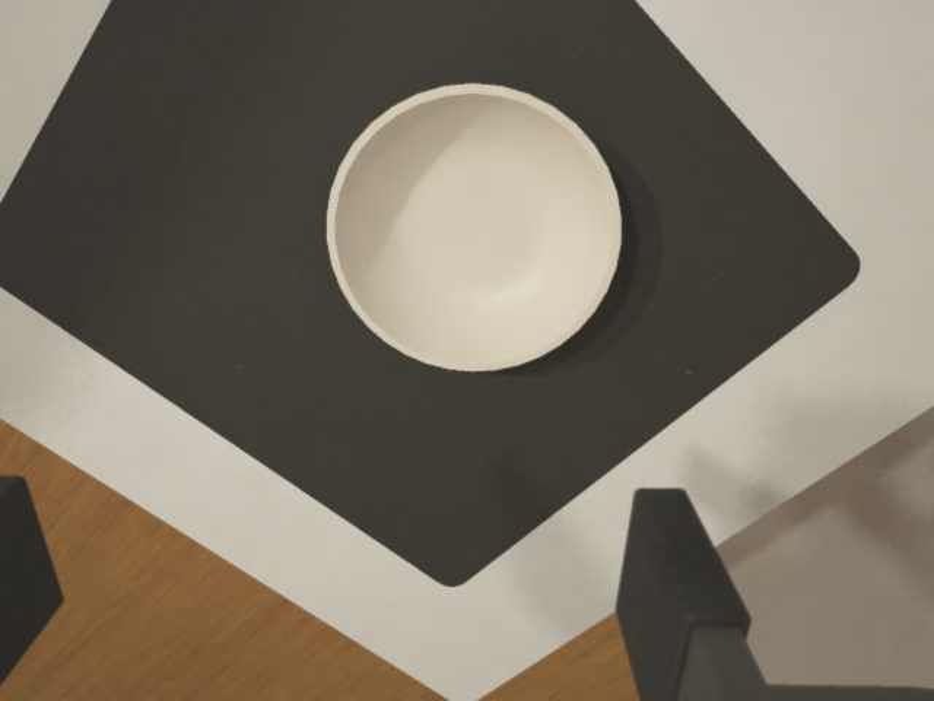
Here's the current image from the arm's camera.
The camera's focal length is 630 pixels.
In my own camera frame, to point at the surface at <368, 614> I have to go down.
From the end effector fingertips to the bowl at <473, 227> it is 185 mm.
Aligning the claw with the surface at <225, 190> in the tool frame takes 80 mm to the left and 16 mm up.
